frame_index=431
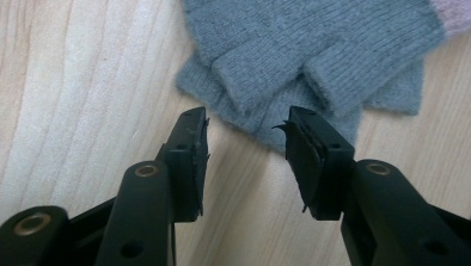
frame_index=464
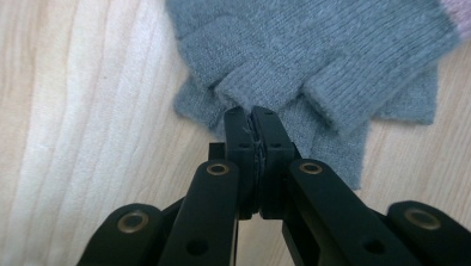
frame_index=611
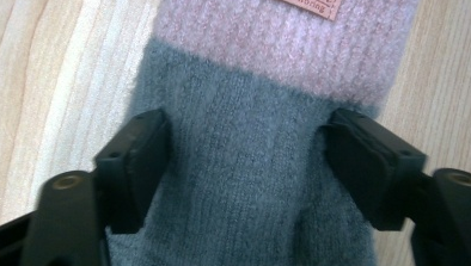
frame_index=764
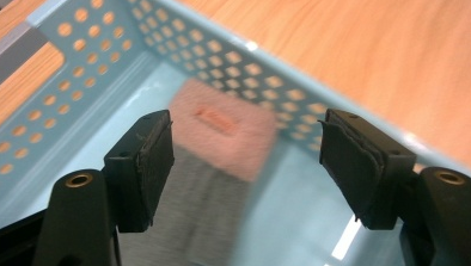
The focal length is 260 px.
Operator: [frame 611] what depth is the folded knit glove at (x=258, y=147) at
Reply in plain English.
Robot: Approximately 0.085 m.
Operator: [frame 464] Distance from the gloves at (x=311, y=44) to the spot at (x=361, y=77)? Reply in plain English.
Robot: The distance is about 0.027 m.
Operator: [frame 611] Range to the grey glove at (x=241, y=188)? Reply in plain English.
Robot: About 0.084 m.
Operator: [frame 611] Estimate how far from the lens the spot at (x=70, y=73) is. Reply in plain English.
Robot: That's 0.112 m.
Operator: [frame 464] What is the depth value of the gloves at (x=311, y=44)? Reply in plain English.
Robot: Estimated at 0.120 m.
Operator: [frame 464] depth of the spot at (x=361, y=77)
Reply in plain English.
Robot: Around 0.113 m.
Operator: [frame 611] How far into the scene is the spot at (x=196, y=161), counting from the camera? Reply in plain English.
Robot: Roughly 0.087 m.
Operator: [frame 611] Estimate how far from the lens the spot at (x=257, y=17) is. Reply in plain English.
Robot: It's roughly 0.082 m from the lens.
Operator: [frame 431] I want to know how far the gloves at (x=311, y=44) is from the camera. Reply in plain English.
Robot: It's about 0.117 m away.
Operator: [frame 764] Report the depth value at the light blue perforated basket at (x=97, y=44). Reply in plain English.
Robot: 0.198 m from the camera.
